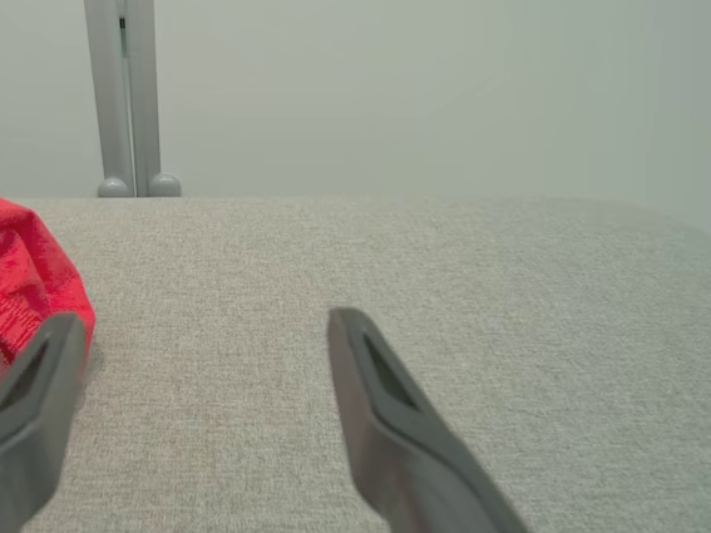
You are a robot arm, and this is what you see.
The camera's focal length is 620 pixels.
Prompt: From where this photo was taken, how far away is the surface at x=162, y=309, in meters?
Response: Depth: 0.294 m.

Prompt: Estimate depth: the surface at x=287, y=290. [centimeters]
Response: Around 32.6 cm.

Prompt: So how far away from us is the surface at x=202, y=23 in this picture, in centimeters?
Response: About 65.1 cm.

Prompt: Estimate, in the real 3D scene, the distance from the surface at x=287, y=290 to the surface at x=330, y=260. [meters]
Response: They're about 0.045 m apart.

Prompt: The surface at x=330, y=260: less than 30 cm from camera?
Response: no

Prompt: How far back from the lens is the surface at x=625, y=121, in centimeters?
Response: I'd say 87.0 cm.

